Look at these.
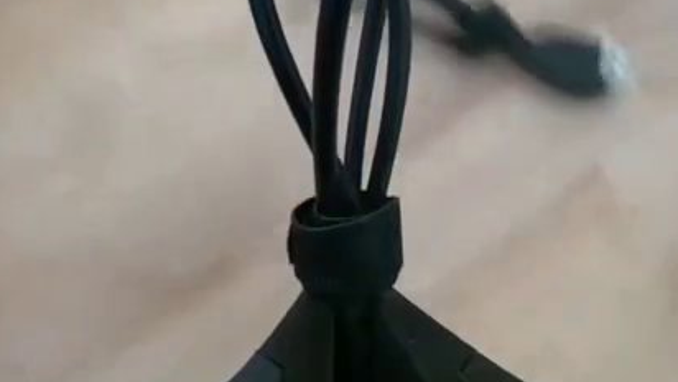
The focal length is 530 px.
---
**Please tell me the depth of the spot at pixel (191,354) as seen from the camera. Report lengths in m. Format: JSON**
{"result_m": 0.179}

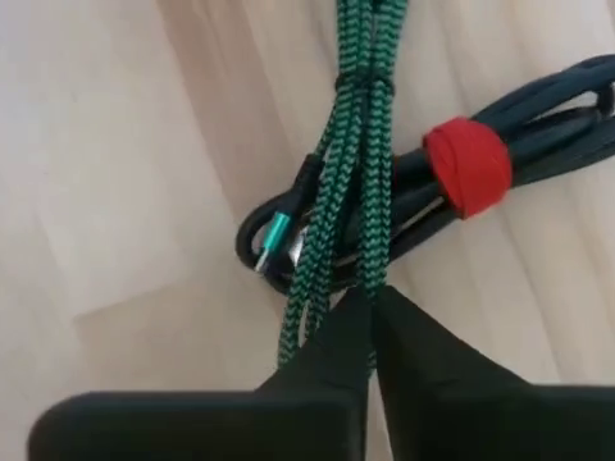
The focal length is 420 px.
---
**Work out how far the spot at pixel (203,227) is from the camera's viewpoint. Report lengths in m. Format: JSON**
{"result_m": 0.144}

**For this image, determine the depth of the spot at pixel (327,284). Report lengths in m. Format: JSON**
{"result_m": 0.117}

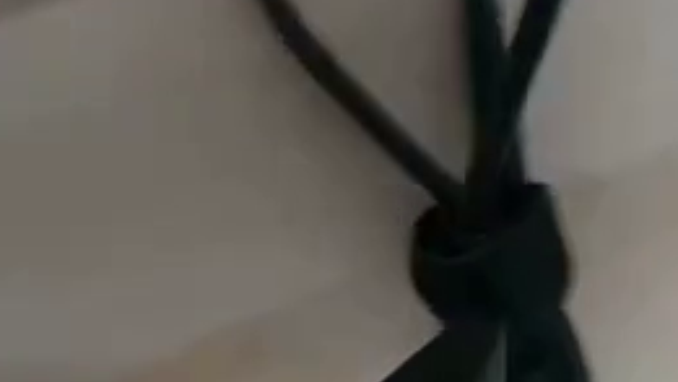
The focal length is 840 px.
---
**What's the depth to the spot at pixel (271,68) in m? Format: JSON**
{"result_m": 0.110}

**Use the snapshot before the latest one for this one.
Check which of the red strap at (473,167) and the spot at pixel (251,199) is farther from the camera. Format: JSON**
{"result": "spot at pixel (251,199)"}

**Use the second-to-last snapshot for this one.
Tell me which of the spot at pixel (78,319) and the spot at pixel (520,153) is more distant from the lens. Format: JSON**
{"result": "spot at pixel (78,319)"}

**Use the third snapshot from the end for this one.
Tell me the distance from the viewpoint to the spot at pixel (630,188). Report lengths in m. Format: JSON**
{"result_m": 0.220}

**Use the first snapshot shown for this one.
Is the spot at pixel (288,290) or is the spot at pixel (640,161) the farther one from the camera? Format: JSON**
{"result": "spot at pixel (640,161)"}

